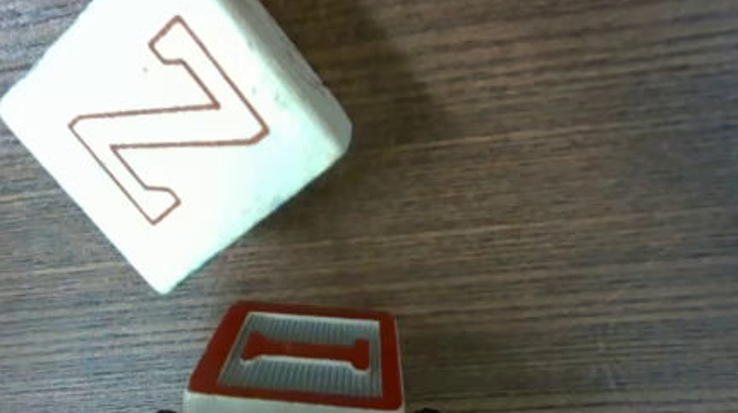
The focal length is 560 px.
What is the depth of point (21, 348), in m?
0.111
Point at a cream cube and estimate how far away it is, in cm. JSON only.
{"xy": [172, 112], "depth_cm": 6.2}
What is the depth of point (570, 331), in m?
0.096
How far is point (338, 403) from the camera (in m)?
0.073
